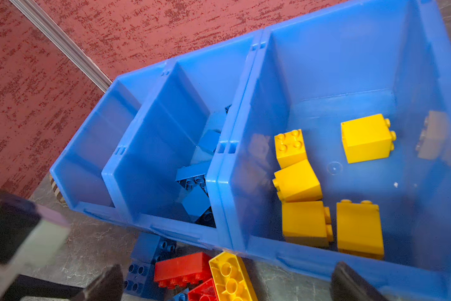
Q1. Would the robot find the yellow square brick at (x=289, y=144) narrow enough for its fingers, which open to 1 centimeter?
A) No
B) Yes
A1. A) No

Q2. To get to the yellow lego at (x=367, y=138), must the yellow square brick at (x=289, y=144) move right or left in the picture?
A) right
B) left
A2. A) right

